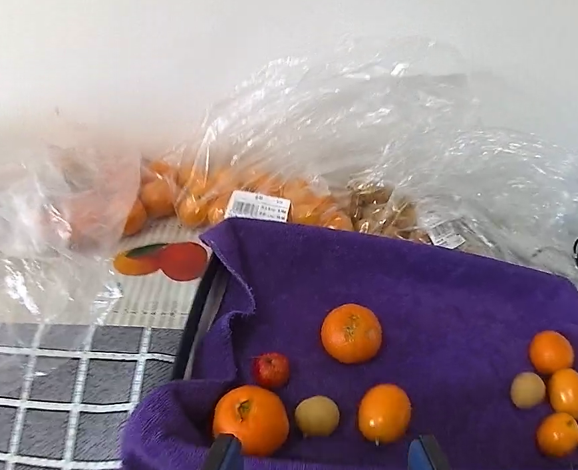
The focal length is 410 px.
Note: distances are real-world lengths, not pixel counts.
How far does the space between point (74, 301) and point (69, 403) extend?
0.254ft

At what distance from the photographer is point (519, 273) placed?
333 millimetres

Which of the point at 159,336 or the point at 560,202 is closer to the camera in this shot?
the point at 159,336

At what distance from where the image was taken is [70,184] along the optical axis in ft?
1.047

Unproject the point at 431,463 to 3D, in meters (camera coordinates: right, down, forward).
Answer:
(0.034, 0.054, 0.083)

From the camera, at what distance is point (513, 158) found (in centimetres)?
37.2

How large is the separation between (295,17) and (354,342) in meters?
0.319

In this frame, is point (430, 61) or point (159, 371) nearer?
point (159, 371)

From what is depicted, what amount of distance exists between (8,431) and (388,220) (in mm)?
351

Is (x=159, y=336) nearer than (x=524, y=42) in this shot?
Yes

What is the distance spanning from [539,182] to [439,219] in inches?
5.13

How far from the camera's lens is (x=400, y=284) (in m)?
0.337

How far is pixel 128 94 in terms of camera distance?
1.334 ft

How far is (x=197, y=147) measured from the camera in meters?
0.385

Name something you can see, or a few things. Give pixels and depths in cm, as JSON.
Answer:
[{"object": "purple towel", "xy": [439, 304], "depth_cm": 32.6}, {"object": "brownish round fruit", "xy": [316, 415], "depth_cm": 21.5}, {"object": "small red fruit", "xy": [271, 369], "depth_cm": 23.8}, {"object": "checked cloth", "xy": [0, 444], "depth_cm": 18.9}]

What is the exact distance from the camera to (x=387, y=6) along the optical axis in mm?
368

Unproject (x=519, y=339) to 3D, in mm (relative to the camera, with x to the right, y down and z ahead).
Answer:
(198, 81, 304)

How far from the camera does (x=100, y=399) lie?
0.742ft
